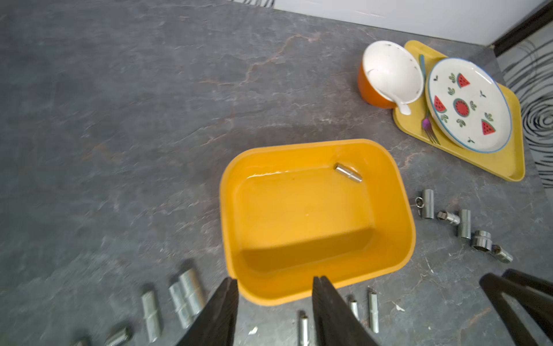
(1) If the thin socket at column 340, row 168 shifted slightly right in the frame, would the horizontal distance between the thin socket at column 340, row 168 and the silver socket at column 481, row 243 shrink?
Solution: Yes.
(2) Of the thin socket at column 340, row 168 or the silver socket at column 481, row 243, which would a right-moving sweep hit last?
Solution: The silver socket.
